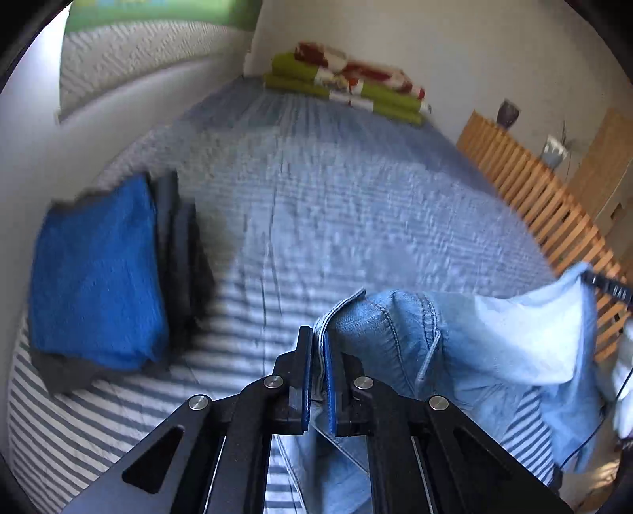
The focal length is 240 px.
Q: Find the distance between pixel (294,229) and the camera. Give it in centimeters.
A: ~40.3 centimeters
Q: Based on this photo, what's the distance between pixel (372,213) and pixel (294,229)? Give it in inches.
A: ~6.9 inches
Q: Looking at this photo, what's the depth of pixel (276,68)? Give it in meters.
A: ~0.968 meters
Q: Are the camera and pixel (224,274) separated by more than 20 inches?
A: nope
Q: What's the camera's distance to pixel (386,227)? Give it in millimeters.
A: ~463 millimeters
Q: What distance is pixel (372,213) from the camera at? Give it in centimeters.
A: ~48.2 centimeters
